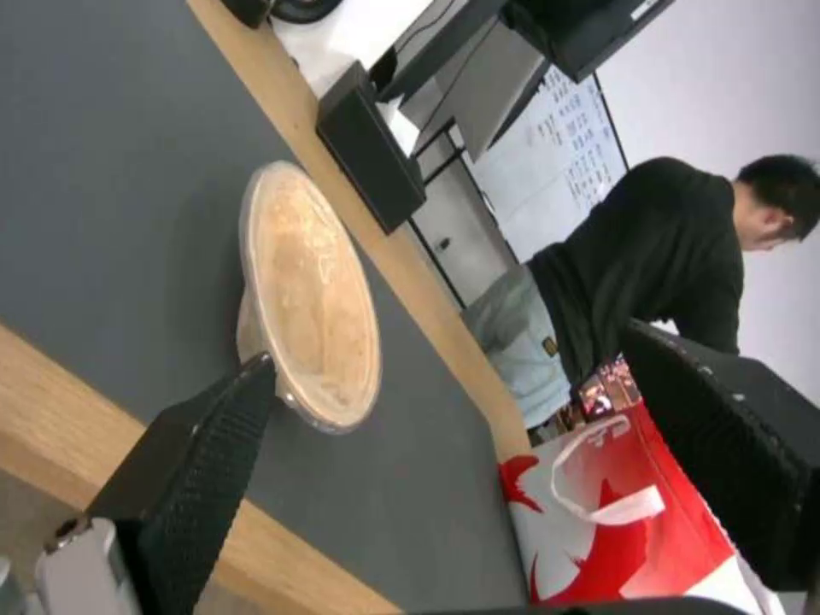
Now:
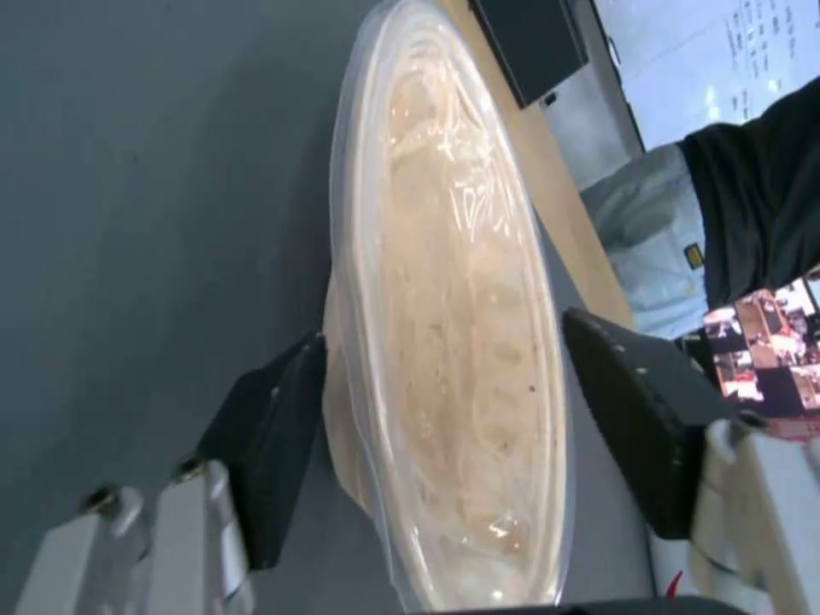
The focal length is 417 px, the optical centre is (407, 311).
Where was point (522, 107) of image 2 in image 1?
[387, 233]
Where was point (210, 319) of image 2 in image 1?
[180, 298]
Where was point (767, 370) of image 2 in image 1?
hidden
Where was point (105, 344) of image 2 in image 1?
[138, 294]
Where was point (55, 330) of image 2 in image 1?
[120, 283]
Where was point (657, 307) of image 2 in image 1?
[532, 392]
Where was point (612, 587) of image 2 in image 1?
[467, 552]
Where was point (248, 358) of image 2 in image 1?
[198, 319]
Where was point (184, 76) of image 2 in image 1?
[166, 196]
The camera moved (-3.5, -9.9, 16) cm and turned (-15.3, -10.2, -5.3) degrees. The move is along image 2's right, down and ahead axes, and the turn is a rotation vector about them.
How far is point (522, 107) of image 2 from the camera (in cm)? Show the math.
Same point in image 1: (387, 233)
Lens distortion: small, but non-square pixels can throw off triangulation
Estimated depth ≈ 55.6 cm
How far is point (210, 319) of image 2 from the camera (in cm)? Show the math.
Same point in image 1: (180, 298)
Lens distortion: small
Without the rotation = (180, 298) rotated by (15.3, 10.2, 5.3) degrees = (267, 171)
Parallax in y = 171 - 319 = -148 px
Pixels from centre = 171 - 311 = -140 px
Depth = (focal length * move down - pixels from centre * move ahead) / parallax = (417 * (-9.9) - (-140) * 16) / (-148) = (-4128.3 - (-2240)) / (-148) = -1888.3 / (-148) = 12.8 cm
